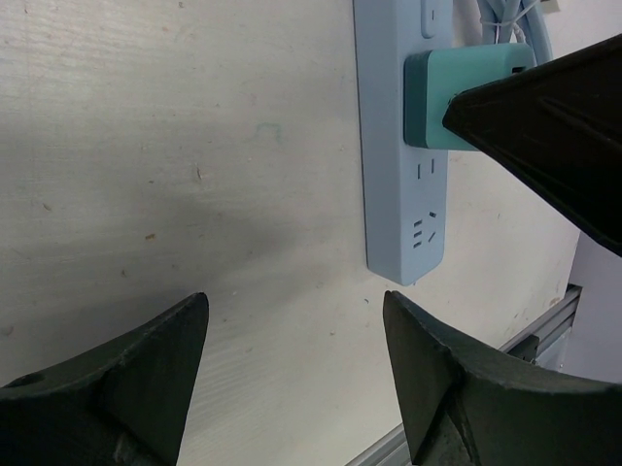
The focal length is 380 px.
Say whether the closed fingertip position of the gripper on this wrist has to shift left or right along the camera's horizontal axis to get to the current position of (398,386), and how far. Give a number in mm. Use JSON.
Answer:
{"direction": "right", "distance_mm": 36}

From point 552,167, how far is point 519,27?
0.141 metres

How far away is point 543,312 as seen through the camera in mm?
532

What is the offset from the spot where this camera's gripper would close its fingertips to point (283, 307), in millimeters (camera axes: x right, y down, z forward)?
(-9, 11, 42)

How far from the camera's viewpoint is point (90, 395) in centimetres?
6.7

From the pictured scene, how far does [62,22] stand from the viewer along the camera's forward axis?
0.107 m

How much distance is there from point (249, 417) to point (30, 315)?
0.115 metres

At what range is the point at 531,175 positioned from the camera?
0.131 metres

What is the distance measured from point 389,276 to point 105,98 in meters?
0.160

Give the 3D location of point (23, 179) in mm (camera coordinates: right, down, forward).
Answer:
(-86, -17, 109)

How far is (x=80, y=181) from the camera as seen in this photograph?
0.119 metres

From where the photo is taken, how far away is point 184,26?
0.420 ft

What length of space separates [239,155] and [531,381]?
12.6 centimetres

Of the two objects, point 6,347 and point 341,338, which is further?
point 341,338

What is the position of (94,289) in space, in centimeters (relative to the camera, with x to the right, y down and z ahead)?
(-7.6, 1.8, 12.9)

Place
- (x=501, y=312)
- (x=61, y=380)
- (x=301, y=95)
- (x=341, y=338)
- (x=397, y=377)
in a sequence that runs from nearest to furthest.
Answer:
(x=61, y=380) → (x=397, y=377) → (x=301, y=95) → (x=341, y=338) → (x=501, y=312)

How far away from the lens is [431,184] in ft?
0.672

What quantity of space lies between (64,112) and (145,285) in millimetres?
64

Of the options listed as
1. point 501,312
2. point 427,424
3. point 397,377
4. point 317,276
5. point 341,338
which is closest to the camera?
point 427,424

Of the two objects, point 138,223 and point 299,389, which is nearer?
point 138,223

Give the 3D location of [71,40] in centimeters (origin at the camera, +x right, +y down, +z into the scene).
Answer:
(-7.1, -5.7, 10.9)

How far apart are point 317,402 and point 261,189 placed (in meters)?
0.137

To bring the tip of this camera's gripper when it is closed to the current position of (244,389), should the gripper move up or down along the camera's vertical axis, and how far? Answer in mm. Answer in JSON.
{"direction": "down", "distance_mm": 51}

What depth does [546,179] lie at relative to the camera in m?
0.129

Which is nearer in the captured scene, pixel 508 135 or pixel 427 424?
pixel 427 424

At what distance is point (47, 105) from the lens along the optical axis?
0.357ft

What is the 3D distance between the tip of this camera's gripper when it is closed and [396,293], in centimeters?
3.8
